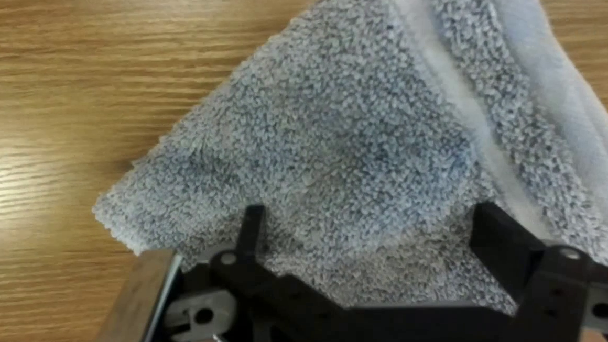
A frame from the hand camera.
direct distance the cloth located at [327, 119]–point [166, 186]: 2.7 inches
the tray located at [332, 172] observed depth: No tray visible
